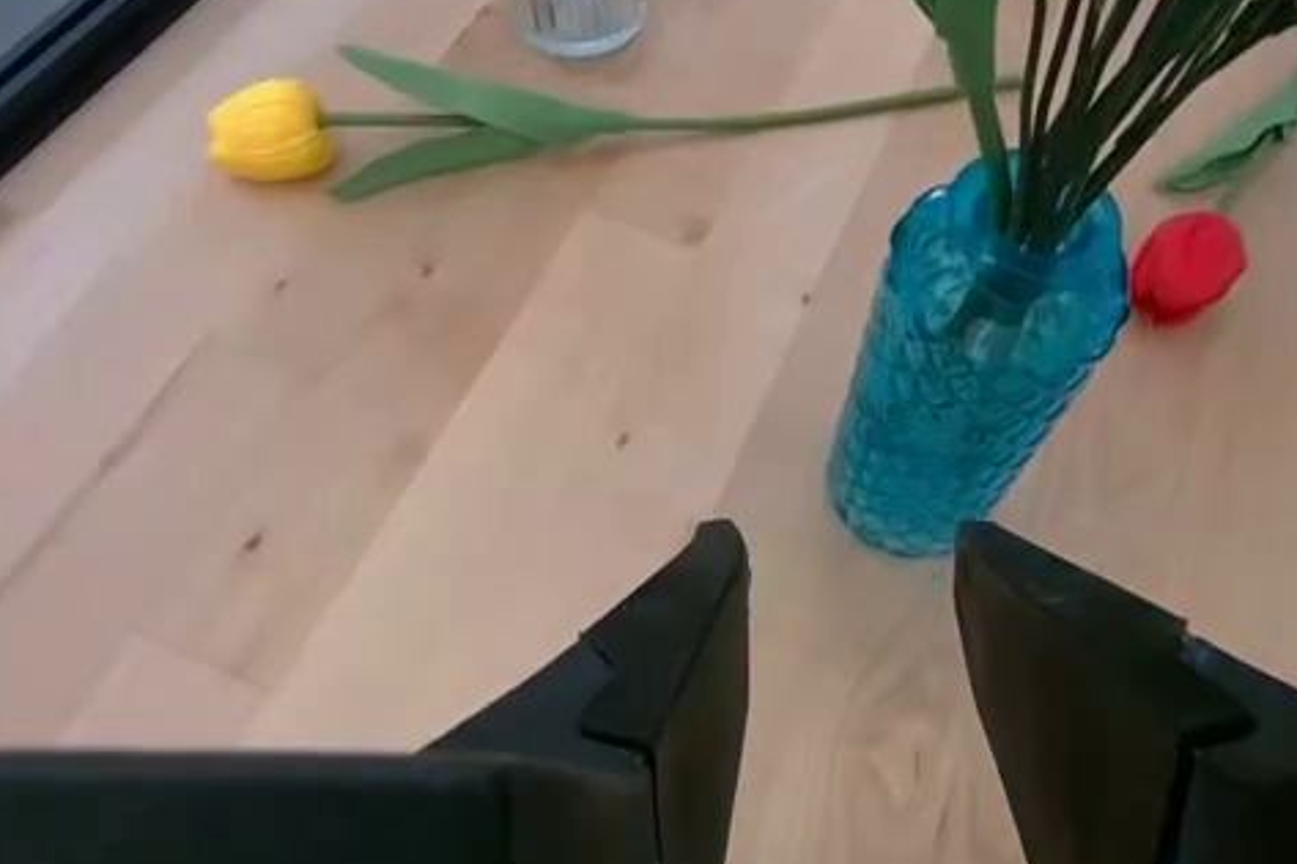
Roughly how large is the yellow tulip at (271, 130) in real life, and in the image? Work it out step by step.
Real size ≈ 4.4 cm
Edge pixels: (207, 130), (330, 130)
Size in pixels = 330 - 207 = 123 px
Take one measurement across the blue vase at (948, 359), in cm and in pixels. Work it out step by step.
Real size ≈ 5.0 cm
Edge pixels: (865, 336), (1074, 395)
Size in pixels = √((1074 - 865)² + (395 - 336)²) = 217 px
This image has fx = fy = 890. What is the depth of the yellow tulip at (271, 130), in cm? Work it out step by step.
Distance from the camera = focal length × real size / size in pixels = 890 × 4.4 / 123 = 31.8 cm
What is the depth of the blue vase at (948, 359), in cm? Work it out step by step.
Distance from the camera = focal length × real size / size in pixels = 890 × 5.0 / 217 = 20.5 cm
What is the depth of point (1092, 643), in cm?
7.2
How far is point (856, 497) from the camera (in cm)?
26.7
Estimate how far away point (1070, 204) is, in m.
0.17
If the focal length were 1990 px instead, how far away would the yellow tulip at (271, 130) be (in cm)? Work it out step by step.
Distance from the camera = focal length × real size / size in pixels = 1990 × 4.4 / 123 = 71.2 cm
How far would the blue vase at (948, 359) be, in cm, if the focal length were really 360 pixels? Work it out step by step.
Distance from the camera = focal length × real size / size in pixels = 360 × 5.0 / 217 = 8.3 cm
